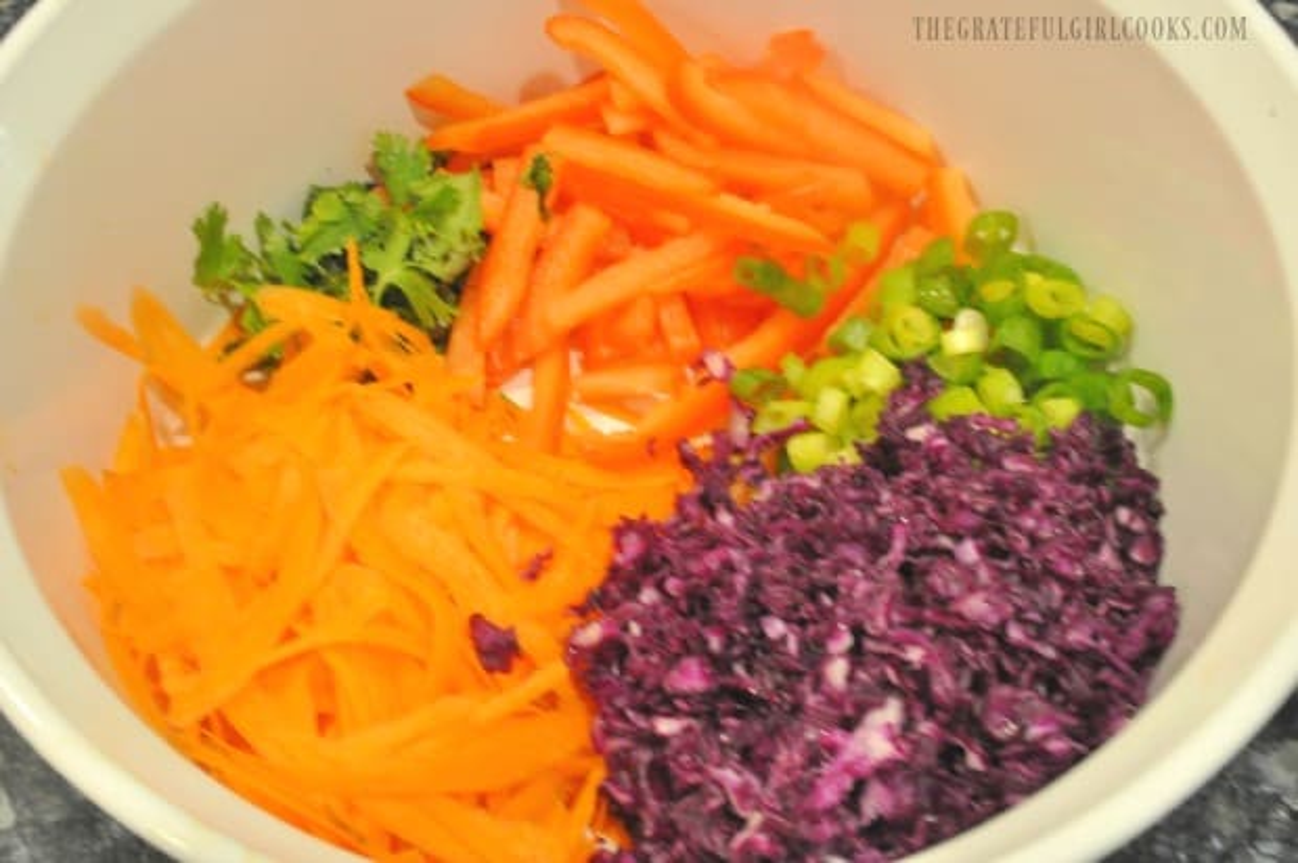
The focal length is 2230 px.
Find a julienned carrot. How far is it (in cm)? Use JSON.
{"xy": [742, 352], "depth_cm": 43.0}
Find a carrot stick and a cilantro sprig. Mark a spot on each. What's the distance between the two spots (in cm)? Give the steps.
Carrot stick: pixel (536, 332), depth ≈ 43.4 cm
Cilantro sprig: pixel (386, 233), depth ≈ 44.2 cm
Gap in the image plane ≈ 3.6 cm
Depth gap = 44.2 − 43.4 = 0.8 cm
Straight-line distance = √(gap in the image plane² + depth gap²) = √(3.6² + 0.8²) = 3.7 cm
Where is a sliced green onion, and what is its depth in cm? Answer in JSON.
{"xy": [779, 285], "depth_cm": 42.7}
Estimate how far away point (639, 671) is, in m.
0.38
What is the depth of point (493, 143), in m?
0.45
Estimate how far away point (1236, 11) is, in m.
0.38
